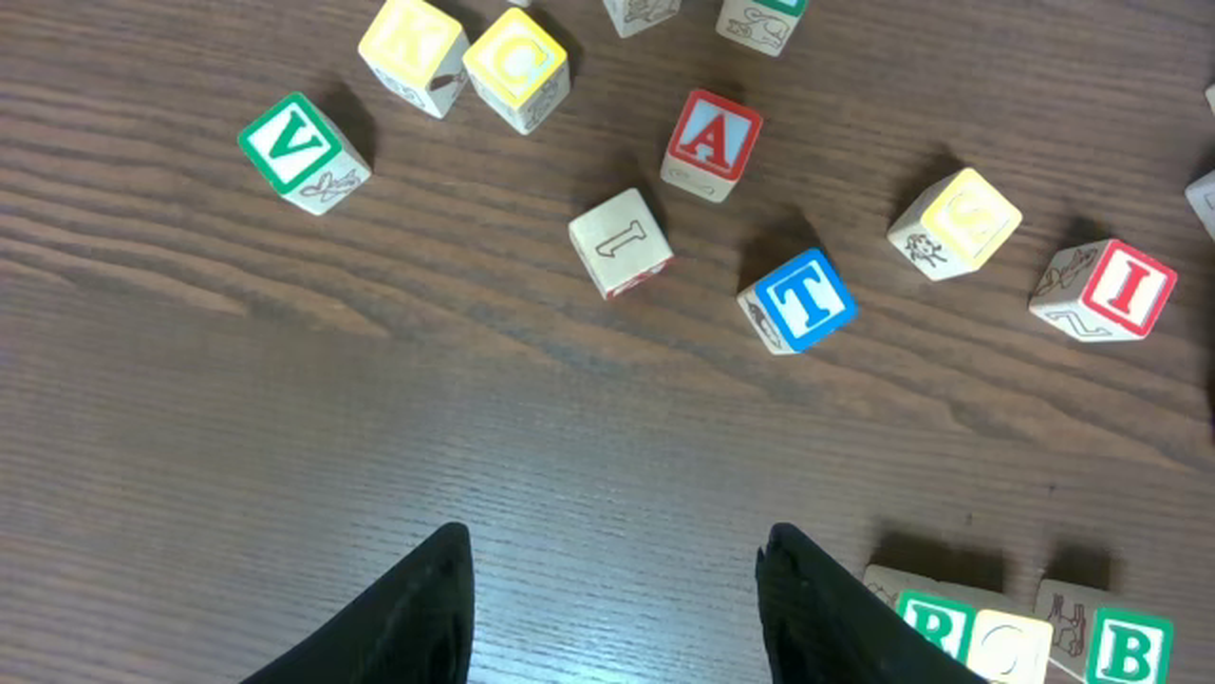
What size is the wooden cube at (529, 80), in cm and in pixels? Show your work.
Physical size ≈ 3.8 cm
Opposite edges: (483, 36), (556, 105)
Size in pixels = √((556 - 483)² + (105 - 36)²) = 100 px
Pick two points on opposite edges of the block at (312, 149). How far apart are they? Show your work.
Physical size ≈ 3.2 cm
Opposite edges: (271, 183), (337, 129)
Size in pixels = √((337 - 271)² + (183 - 129)²) = 85 px
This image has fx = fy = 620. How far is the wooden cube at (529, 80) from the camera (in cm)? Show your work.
Distance = focal length × physical size / size in pixels = 620 × 3.8 / 100 = 23.6 cm
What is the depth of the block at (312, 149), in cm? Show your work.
Distance = focal length × physical size / size in pixels = 620 × 3.2 / 85 = 23.3 cm
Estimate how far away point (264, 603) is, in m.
0.253
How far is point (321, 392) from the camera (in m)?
0.256
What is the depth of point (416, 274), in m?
0.259
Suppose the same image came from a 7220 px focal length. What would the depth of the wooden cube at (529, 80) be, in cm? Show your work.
Distance = focal length × physical size / size in pixels = 7220 × 3.8 / 100 = 274.4 cm
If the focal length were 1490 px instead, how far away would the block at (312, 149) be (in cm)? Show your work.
Distance = focal length × physical size / size in pixels = 1490 × 3.2 / 85 = 56.1 cm
